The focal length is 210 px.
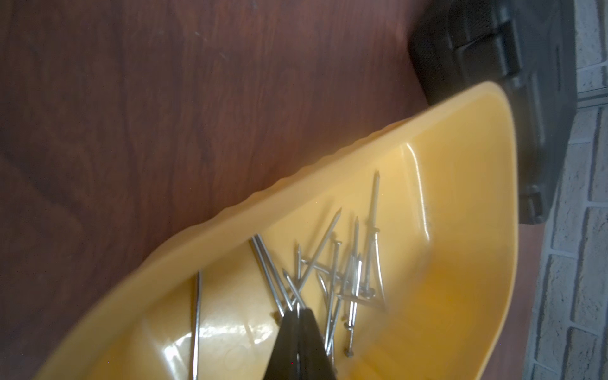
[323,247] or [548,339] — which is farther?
[548,339]

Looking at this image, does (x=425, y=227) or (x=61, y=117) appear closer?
(x=61, y=117)

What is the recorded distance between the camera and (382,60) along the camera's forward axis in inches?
6.41

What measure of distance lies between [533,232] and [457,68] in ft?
1.766

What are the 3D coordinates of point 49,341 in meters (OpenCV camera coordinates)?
(-0.090, 0.049, 0.076)

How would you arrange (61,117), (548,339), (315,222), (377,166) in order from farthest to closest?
(548,339) → (377,166) → (315,222) → (61,117)

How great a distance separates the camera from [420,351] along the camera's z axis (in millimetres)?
150

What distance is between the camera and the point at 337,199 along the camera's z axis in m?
0.145

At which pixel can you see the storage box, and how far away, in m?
[477,171], 0.158 m

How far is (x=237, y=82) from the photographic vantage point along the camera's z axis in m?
0.107

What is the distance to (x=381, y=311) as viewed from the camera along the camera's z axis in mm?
177

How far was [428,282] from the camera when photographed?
191 millimetres

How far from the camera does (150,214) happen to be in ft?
0.296

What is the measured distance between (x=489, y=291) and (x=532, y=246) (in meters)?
0.495

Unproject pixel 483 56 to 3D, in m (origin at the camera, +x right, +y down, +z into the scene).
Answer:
(0.125, -0.089, 0.144)

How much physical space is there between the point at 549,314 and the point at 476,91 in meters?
0.716

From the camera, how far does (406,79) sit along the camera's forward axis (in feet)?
0.589
